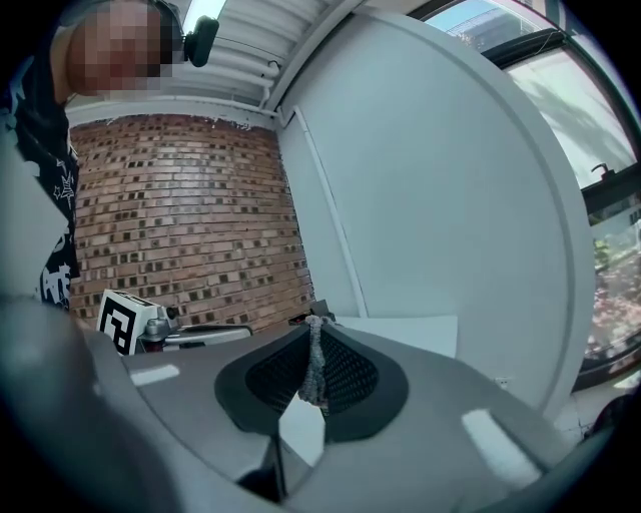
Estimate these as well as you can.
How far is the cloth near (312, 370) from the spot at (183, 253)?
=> roughly 88.2 centimeters
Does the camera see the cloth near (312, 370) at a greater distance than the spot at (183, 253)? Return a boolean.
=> false
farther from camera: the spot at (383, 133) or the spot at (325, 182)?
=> the spot at (325, 182)
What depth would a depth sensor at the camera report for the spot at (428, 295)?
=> roughly 49.7 centimeters
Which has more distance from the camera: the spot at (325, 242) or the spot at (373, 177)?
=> the spot at (325, 242)
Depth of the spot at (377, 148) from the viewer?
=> roughly 57.4 centimeters
